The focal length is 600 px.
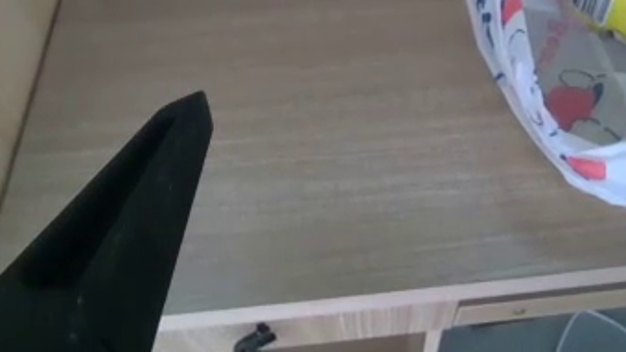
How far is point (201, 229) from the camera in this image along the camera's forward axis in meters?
0.42

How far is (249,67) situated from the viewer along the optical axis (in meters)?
0.49

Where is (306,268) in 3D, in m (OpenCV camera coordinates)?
(-0.002, 0.059, 0.401)

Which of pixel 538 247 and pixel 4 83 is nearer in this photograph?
pixel 538 247

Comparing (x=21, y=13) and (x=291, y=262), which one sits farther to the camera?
(x=21, y=13)

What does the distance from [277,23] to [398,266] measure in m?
0.24

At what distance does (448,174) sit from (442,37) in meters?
0.13

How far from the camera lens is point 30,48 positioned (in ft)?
1.64

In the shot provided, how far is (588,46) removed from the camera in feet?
1.53

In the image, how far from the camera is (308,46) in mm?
499

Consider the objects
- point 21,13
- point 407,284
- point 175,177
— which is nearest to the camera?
point 175,177

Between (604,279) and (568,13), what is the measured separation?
0.23m

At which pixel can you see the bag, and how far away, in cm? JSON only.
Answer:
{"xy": [606, 105], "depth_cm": 43.8}

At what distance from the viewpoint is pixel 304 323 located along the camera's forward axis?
18.19 inches

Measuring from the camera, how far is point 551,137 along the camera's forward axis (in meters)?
0.35

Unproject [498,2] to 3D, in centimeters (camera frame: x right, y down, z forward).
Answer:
(12.9, -11.9, 40.2)

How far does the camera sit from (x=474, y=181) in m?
0.42

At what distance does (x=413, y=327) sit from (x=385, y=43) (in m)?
0.23
